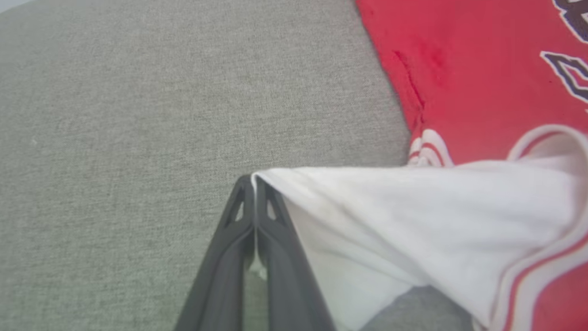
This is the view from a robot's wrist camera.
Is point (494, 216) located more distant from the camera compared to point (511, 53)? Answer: No
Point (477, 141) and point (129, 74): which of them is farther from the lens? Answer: Point (129, 74)
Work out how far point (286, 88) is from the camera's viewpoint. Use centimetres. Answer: 17.2 centimetres
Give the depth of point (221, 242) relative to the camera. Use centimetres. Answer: 7.0 centimetres
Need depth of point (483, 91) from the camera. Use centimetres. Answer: 16.2 centimetres
